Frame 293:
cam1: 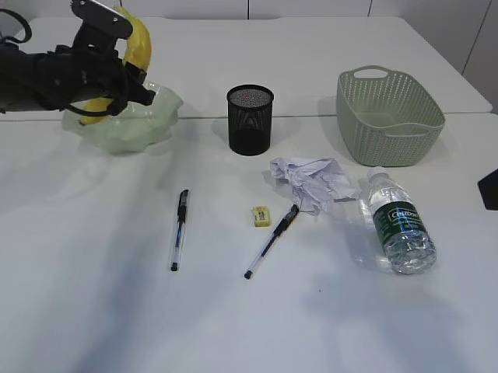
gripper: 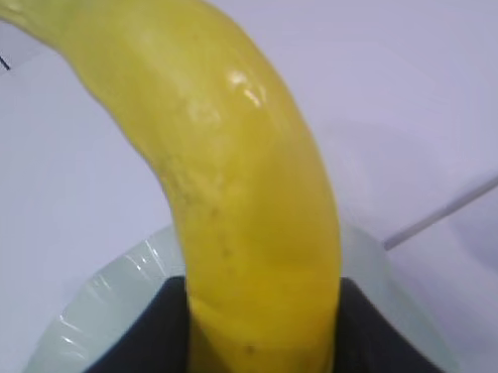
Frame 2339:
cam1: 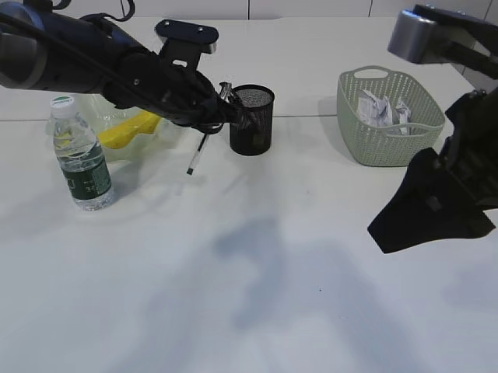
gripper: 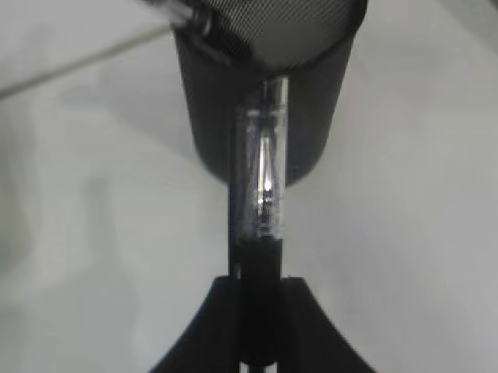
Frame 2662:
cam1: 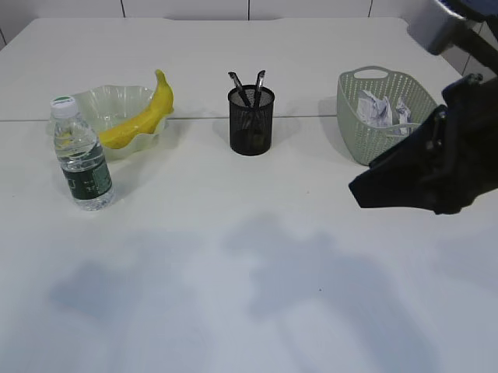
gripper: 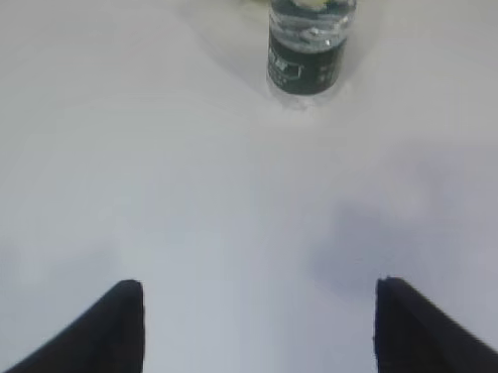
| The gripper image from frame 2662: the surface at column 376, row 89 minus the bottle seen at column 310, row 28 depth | 10 cm. |
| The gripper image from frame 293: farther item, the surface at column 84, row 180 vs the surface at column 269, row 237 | The surface at column 84, row 180. |
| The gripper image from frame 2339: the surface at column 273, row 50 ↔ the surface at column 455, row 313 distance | 16 cm. |
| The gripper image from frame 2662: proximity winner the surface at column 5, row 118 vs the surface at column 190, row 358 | The surface at column 190, row 358. |
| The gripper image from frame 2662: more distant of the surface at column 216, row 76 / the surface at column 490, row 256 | The surface at column 216, row 76. |
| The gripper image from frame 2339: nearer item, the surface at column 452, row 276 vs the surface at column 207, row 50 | The surface at column 207, row 50. |
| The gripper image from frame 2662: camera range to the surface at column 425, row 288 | 36 cm. |
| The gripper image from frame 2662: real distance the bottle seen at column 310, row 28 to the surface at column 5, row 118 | 27 cm. |
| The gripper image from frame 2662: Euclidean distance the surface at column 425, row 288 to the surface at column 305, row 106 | 17 cm. |
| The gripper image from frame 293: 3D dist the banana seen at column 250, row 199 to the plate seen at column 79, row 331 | 23 cm. |
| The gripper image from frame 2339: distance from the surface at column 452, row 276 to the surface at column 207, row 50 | 17 cm. |
